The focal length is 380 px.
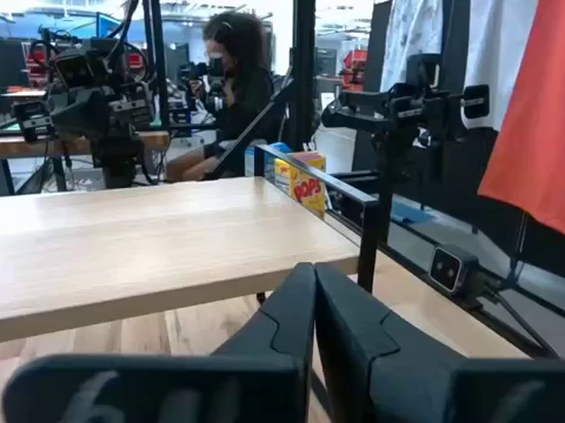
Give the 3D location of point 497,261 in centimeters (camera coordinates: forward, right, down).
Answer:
(245.0, 139.0, 32.4)

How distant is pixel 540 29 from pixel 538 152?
59.4 centimetres

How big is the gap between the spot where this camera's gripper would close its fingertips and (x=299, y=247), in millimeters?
122

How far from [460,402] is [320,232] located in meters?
0.219

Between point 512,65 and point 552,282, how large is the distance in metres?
1.254

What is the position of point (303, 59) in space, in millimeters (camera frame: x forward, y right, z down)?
(730, 39, -291)

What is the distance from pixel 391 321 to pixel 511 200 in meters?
2.397

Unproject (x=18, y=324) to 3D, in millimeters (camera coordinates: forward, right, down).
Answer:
(168, -118, 51)

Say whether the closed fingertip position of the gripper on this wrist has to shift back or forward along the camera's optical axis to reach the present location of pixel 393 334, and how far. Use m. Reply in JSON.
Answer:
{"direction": "back", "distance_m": 0.045}

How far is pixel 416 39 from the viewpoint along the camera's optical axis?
300.3cm

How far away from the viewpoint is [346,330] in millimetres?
71

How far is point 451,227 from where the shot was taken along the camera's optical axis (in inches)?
113.41

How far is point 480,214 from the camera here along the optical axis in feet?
8.560

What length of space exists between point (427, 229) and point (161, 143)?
83.86 inches

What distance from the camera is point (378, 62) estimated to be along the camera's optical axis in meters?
3.241

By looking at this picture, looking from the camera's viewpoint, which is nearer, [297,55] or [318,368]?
[318,368]

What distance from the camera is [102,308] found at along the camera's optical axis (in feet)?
0.591

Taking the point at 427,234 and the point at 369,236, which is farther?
the point at 427,234

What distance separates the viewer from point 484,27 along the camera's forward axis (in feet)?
7.398

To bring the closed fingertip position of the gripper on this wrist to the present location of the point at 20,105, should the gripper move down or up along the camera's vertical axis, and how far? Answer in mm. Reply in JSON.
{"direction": "up", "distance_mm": 169}

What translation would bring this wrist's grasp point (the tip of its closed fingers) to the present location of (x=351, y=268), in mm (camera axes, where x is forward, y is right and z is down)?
(118, 31, 14)

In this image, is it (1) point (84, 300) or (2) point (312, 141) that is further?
(2) point (312, 141)

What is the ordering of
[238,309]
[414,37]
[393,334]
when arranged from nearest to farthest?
[393,334] < [238,309] < [414,37]

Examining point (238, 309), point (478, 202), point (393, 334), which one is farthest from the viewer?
point (478, 202)

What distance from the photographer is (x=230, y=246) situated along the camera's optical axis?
0.232 metres

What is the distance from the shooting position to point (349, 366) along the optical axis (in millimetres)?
71

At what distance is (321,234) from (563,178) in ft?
6.849
